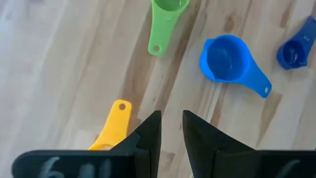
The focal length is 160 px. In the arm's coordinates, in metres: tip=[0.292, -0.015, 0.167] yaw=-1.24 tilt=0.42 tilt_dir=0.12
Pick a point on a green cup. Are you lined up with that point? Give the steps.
Green cup: pixel (165, 17)
Going straight down, the gripper lands at: (155, 107)
Error right in the image ≈ 0.013 m
Error up in the image ≈ 0.147 m
Image right, in the arm's axes = (cos(yaw), sin(yaw)) = (cos(-1.24), sin(-1.24)) = (0.325, -0.946)
Image up, in the arm's axes = (-sin(yaw), cos(yaw)) = (0.946, 0.325)
Move = error right * image right + error up * image up = 0.013 * (0.325, -0.946) + 0.147 * (0.946, 0.325) = (0.143, 0.035) m
New position = tip + move = (0.292, -0.015) + (0.143, 0.035) = (0.435, 0.020) m
Distance to move = sqrt(0.143^2 + 0.035^2) = 0.147 m
Lined up (within 0.02 m)? 0.147 >= 0.02, so no
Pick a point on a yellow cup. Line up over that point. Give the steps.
Yellow cup: pixel (114, 124)
Going straight down, the gripper lands at: (155, 107)
Error right in the image ≈ -0.065 m
Error up in the image ≈ -0.024 m
Image right, in the arm's axes = (cos(yaw), sin(yaw)) = (cos(-1.24), sin(-1.24)) = (0.325, -0.946)
Image up, in the arm's axes = (-sin(yaw), cos(yaw)) = (0.946, 0.325)
Move = error right * image right + error up * image up = -0.065 * (0.325, -0.946) + (-0.024) * (0.946, 0.325) = (-0.044, 0.054) m
New position = tip + move = (0.292, -0.015) + (-0.044, 0.054) = (0.248, 0.039) m
Distance to move = sqrt((-0.044)^2 + 0.054^2) = 0.070 m
Already lined up (within 0.02 m)? 0.070 >= 0.02, so no
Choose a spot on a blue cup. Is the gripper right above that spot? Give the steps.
Blue cup: pixel (228, 61)
Going straight down, the gripper lands at: (155, 107)
Error right in the image ≈ 0.133 m
Error up in the image ≈ 0.085 m
Image right, in the arm's axes = (cos(yaw), sin(yaw)) = (cos(-1.24), sin(-1.24)) = (0.325, -0.946)
Image up, in the arm's axes = (-sin(yaw), cos(yaw)) = (0.946, 0.325)
Move = error right * image right + error up * image up = 0.133 * (0.325, -0.946) + 0.085 * (0.946, 0.325) = (0.124, -0.098) m
New position = tip + move = (0.292, -0.015) + (0.124, -0.098) = (0.416, -0.113) m
Distance to move = sqrt(0.124^2 + (-0.098)^2) = 0.158 m
Lined up (within 0.02 m)? 0.158 >= 0.02, so no
